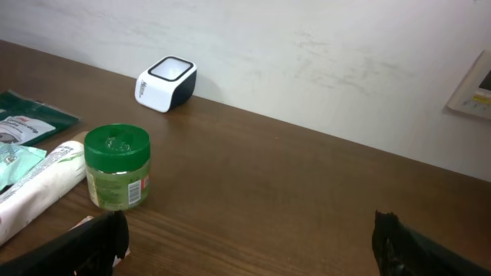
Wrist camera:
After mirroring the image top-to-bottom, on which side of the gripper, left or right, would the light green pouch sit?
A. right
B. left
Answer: B.
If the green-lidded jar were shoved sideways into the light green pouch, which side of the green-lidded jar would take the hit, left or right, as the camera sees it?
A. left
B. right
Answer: A.
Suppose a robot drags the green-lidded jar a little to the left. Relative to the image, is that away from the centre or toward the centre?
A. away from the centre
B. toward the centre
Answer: A.
